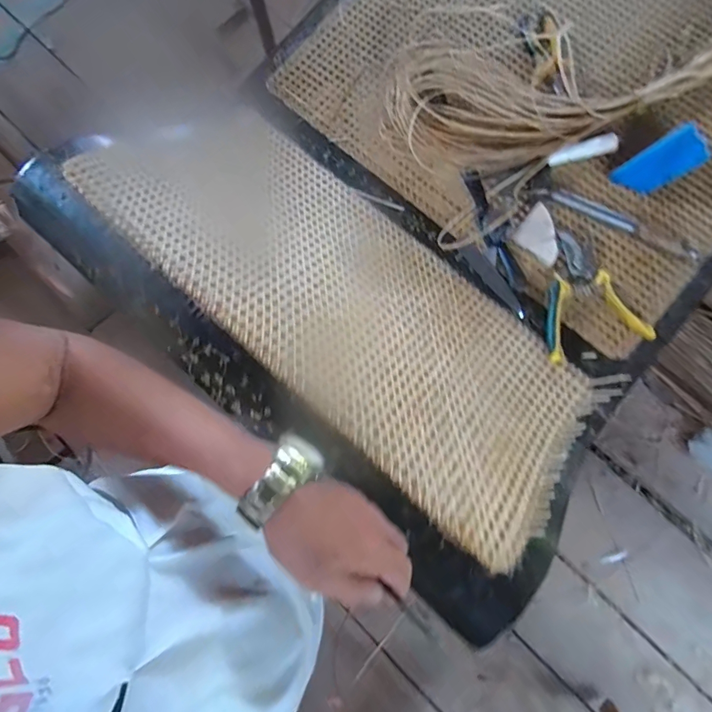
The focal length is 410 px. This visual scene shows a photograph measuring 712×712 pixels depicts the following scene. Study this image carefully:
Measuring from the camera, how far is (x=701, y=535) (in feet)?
3.897

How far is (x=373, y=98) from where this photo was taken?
64.8 cm

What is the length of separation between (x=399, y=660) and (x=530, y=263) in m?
1.193

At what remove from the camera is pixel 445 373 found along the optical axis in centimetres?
50.9

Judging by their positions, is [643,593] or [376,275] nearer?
[376,275]

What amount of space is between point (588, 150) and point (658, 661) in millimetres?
1340

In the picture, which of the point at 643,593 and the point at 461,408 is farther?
the point at 643,593

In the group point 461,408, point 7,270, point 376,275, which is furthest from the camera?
point 7,270

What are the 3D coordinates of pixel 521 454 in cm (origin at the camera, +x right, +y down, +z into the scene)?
(19.6, 11.6, 48.5)

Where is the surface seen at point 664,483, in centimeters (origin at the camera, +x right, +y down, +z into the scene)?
(90.8, 37.6, 121.1)

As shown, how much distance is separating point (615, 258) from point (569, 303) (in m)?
0.101

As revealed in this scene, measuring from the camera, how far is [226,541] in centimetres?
35.2

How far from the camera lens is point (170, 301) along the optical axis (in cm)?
47.2

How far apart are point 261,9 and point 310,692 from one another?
2.109 meters

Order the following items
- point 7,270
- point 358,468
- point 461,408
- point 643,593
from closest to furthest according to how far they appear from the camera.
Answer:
point 358,468
point 461,408
point 643,593
point 7,270

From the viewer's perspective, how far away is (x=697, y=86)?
1.931 ft

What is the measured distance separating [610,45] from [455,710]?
1570 mm

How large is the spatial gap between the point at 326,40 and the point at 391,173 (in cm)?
26.1

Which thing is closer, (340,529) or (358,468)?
(340,529)

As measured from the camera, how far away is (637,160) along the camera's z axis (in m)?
0.577

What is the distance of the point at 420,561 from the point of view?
41.2cm

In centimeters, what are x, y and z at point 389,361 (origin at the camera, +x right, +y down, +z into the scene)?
(4.0, 0.7, 49.2)

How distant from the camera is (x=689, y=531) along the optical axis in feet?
3.917
